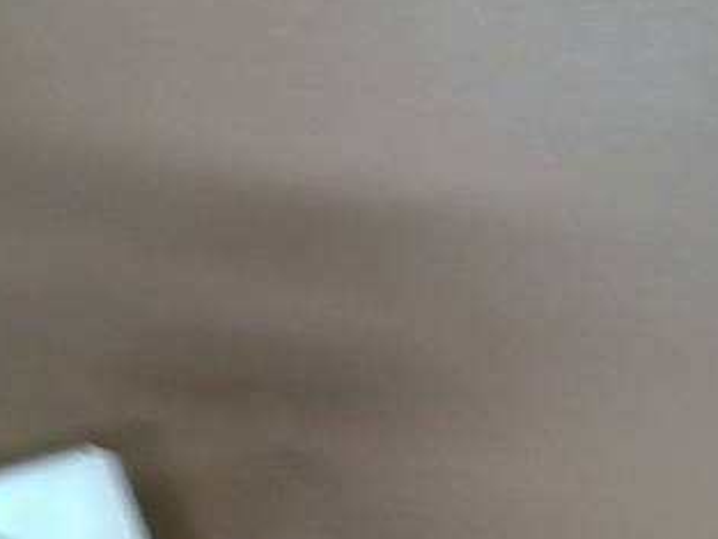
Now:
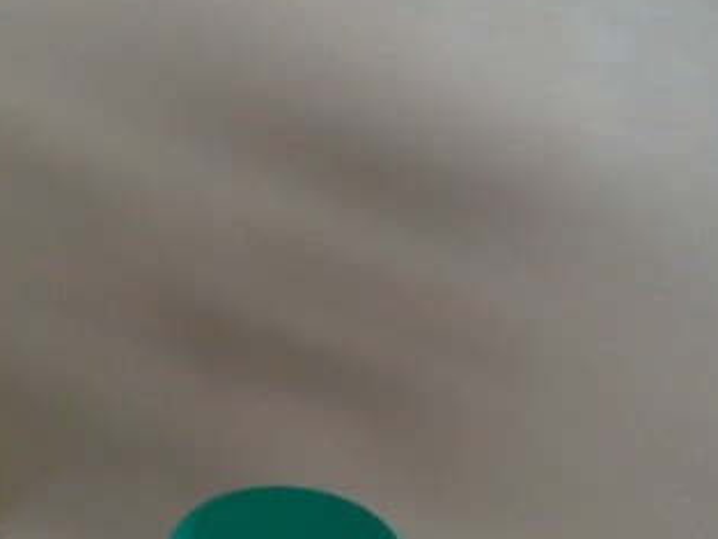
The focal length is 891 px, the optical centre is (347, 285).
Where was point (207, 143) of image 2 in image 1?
[431, 110]
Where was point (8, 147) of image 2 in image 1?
[224, 160]
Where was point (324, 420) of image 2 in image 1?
[596, 370]
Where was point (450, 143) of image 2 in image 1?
[681, 56]
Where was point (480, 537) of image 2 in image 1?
out of view
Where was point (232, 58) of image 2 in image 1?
[445, 19]
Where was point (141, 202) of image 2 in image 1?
[371, 186]
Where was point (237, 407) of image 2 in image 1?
[503, 376]
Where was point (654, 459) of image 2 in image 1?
out of view
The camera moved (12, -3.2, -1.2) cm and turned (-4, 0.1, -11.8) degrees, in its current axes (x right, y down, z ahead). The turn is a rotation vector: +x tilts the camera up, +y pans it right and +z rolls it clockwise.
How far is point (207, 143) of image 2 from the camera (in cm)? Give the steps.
In image 1: (431, 110)
Lens distortion: small
With the camera's turn undone = (431, 110) rotated by (4, -0.1, 11.8) degrees = (472, 66)
Shift in x = 472 - 207 = 265 px
Pixels from centre = 472 - 347 = 125 px
Depth = (focal length * move right - pixels from centre * move ahead) / shift = (891 * 12 - 125 * (-1.2)) / 265 = (10692 - (-150)) / 265 = 10842 / 265 = 40.9 cm
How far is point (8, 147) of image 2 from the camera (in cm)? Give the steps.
In image 1: (224, 160)
Lens distortion: small
With the camera's turn undone = (224, 160) rotated by (4, -0.1, 11.8) degrees = (256, 73)
Shift in x = 256 - 8 = 248 px
Pixels from centre = 256 - 347 = -91 px
Depth = (focal length * move right - pixels from centre * move ahead) / shift = (891 * 12 - (-91) * (-1.2)) / 248 = (10692 - 109.2) / 248 = 10582.8 / 248 = 42.7 cm
